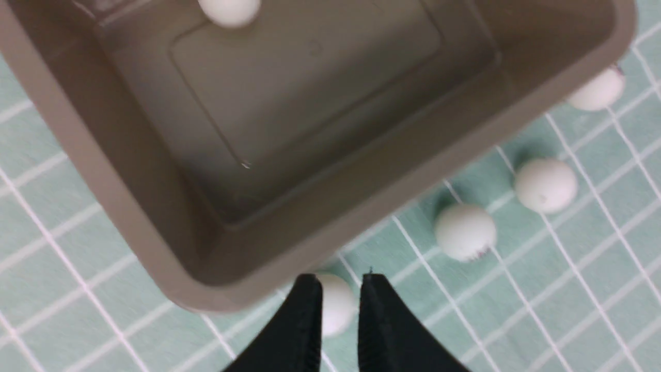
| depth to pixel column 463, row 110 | 29.5 centimetres |
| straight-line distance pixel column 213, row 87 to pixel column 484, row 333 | 25.7 centimetres |
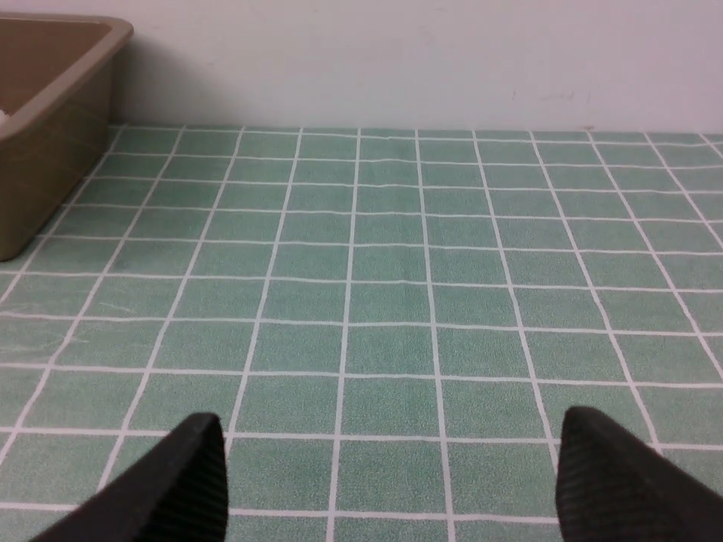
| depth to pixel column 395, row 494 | 28.2 centimetres |
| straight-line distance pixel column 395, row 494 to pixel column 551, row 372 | 11.0 centimetres |
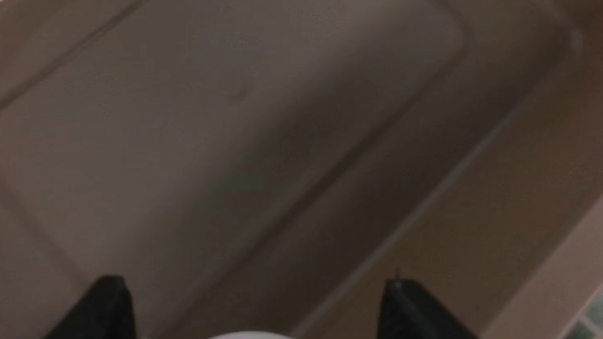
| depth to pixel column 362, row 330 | 23.5 centimetres |
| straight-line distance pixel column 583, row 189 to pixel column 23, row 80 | 19.5 centimetres |
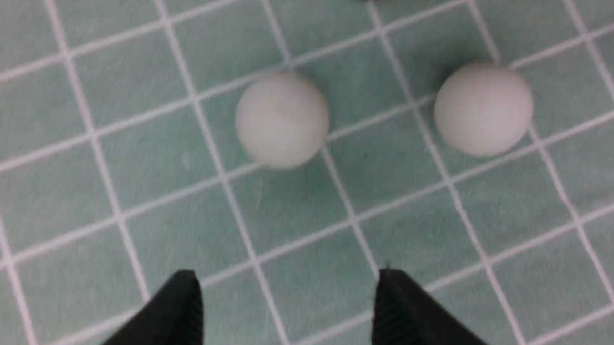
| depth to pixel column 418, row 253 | 26.7 centimetres |
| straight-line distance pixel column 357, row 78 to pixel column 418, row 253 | 9.0 centimetres |
